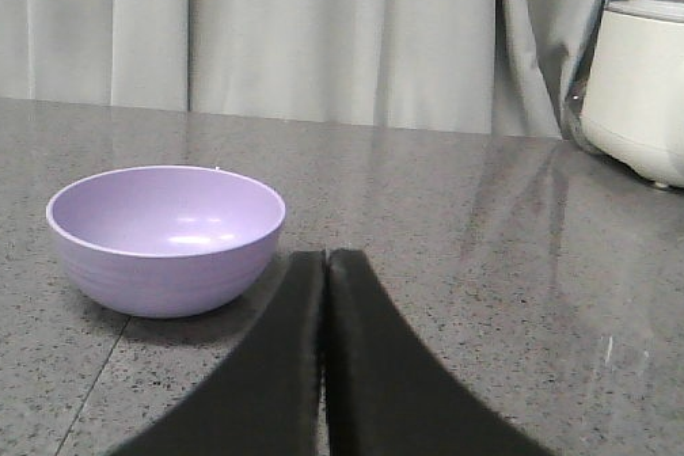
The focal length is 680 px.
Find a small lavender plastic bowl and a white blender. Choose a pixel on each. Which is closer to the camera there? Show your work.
Small lavender plastic bowl: pixel (168, 240), depth ≈ 44.3 cm
White blender: pixel (675, 88), depth ≈ 64.3 cm
Depths: 44.3 < 64.3
Closer: small lavender plastic bowl
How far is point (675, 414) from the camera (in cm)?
34.3
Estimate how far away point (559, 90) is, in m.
0.868
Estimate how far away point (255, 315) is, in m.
0.398
